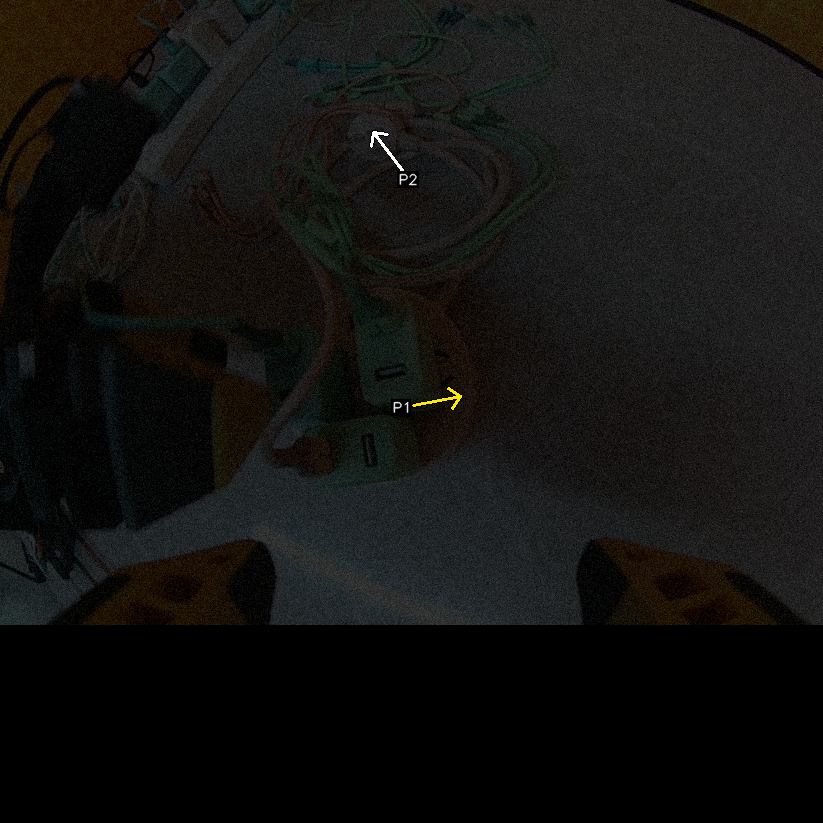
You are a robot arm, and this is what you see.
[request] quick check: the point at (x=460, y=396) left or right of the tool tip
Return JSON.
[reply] {"estimate": "right"}
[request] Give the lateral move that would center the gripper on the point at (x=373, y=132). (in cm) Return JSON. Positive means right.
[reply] {"right_cm": -3.9}
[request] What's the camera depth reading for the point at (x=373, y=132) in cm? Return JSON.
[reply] {"estimate_cm": 27.8}
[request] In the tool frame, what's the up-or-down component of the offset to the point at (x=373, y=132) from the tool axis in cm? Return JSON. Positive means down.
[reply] {"down_cm": -8.4}
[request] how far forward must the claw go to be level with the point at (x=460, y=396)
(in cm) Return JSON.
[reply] {"estimate_cm": 10.6}
